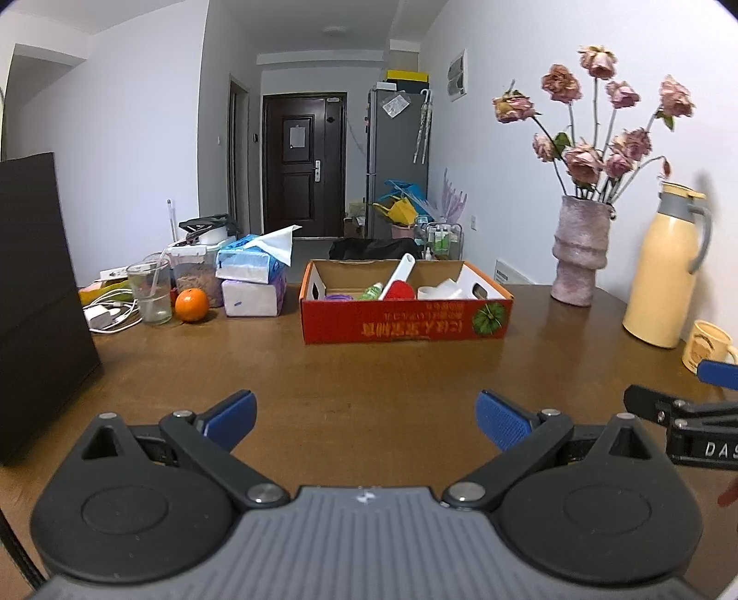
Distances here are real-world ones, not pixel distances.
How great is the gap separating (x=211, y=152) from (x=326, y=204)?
2.248 meters

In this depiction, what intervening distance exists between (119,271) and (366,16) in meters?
3.608

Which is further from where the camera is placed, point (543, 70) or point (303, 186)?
point (303, 186)

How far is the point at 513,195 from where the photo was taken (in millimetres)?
1478

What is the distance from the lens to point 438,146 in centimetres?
263.3

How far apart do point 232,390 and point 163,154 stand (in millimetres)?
2782

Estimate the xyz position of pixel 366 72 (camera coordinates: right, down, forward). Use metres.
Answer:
(-0.020, -3.253, 3.989)

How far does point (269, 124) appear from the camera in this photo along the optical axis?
422.6 centimetres

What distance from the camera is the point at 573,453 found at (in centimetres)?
8.1

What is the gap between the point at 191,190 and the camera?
245.0 centimetres

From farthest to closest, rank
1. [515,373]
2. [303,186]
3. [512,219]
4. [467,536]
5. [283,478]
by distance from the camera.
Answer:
[303,186] → [512,219] → [515,373] → [283,478] → [467,536]

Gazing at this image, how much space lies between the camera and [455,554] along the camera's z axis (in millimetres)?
43

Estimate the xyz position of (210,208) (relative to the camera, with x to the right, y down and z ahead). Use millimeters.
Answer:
(-1412, -890, 2786)

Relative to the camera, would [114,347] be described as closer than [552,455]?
No

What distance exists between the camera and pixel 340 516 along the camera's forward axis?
0.053 meters

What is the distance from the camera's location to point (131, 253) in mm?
2541

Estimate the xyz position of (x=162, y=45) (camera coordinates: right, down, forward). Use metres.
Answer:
(-1.744, -2.221, 1.890)

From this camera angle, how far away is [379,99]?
2.722 m

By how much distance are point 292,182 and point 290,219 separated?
0.536 m

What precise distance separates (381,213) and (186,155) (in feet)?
5.844

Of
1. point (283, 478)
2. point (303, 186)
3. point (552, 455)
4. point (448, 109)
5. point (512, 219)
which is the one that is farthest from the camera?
point (303, 186)

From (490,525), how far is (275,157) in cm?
504.1

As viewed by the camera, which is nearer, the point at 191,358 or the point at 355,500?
the point at 355,500
